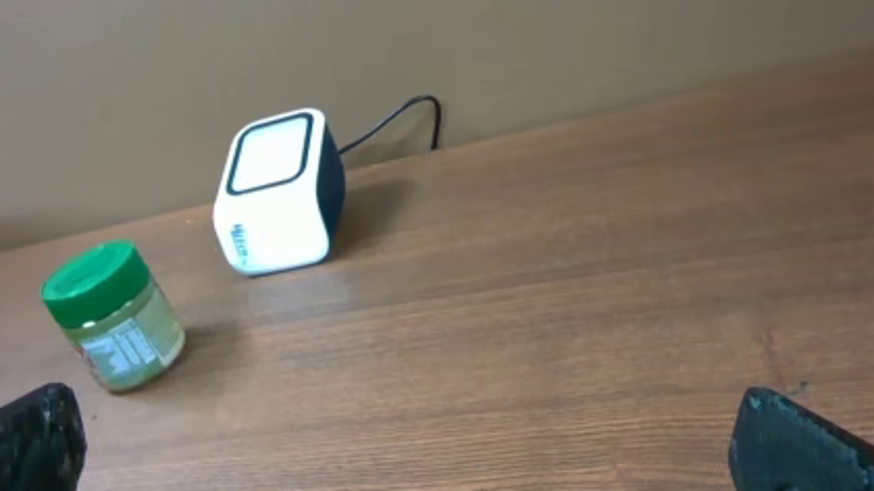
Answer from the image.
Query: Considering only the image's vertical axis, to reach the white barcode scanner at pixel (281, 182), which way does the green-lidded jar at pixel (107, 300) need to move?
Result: Up.
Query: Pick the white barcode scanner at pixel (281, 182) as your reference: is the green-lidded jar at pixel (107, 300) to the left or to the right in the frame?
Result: Left.
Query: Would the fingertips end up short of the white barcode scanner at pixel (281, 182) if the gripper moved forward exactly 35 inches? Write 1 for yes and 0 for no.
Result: 0
